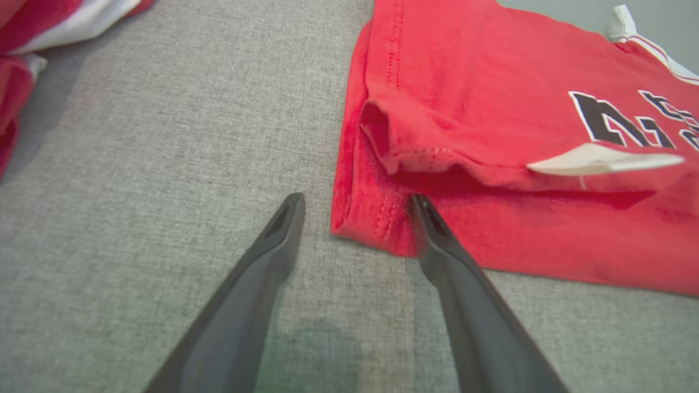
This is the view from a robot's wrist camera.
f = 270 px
Question: Which lies at the greater depth: the spot at pixel (247, 23) or the spot at pixel (612, 356)?
Answer: spot at pixel (247, 23)

Question: Which lies at the greater depth: the spot at pixel (258, 19) or the spot at pixel (259, 201)?
Answer: spot at pixel (258, 19)

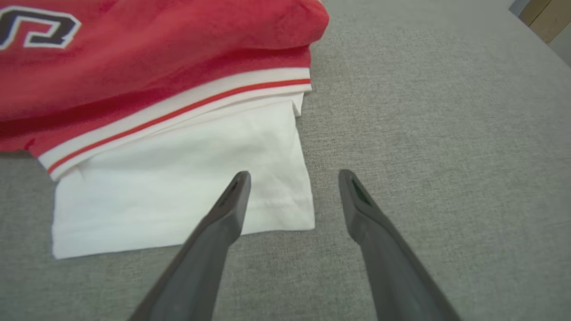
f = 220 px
Question: Which lies at the greater depth: the spot at pixel (62, 35) or the spot at pixel (386, 276)?
Answer: spot at pixel (62, 35)

Question: Which lies at the greater depth: the spot at pixel (474, 217) or the spot at pixel (185, 308)?
Answer: spot at pixel (474, 217)

